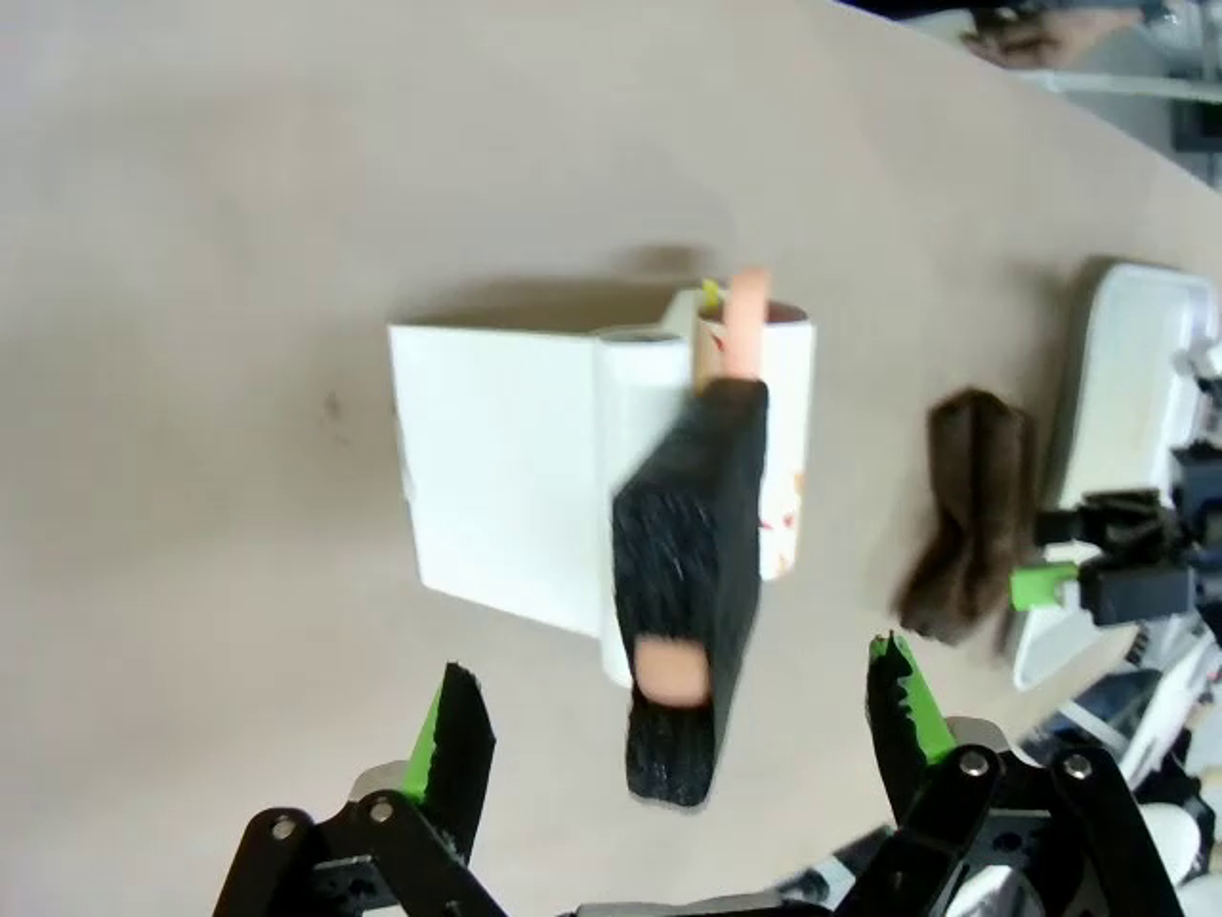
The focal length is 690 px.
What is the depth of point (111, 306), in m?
0.177
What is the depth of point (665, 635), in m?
0.134
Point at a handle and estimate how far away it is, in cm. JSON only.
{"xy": [692, 574], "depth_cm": 12.7}
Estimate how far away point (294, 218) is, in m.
0.197
